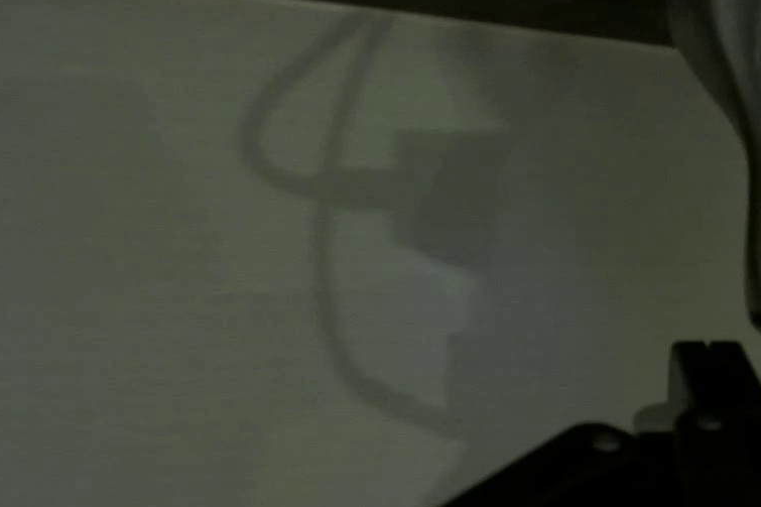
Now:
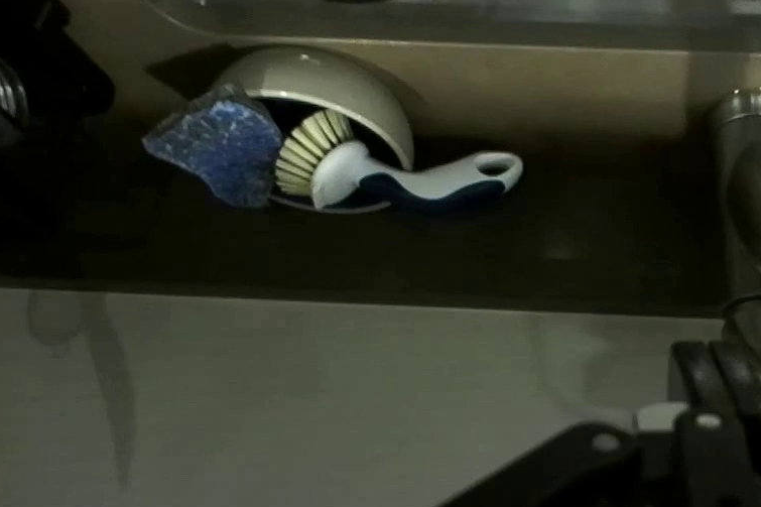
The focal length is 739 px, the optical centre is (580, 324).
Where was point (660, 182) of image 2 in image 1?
out of view
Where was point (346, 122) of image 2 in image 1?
out of view
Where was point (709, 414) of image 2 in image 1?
on the gripper
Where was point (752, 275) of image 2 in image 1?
out of view
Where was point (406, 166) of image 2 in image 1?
out of view
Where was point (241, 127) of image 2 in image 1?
out of view
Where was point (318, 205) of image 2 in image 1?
out of view
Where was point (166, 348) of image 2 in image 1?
out of view
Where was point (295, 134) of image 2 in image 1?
out of view
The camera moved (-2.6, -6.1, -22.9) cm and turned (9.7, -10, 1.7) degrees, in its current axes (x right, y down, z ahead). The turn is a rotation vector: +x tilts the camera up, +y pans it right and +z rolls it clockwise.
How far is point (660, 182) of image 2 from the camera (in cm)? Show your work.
Same point in image 1: out of view, so can't triangulate
Estimated depth ≈ 55.6 cm
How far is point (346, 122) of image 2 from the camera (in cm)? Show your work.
Same point in image 1: out of view, so can't triangulate
Estimated depth ≈ 47.5 cm
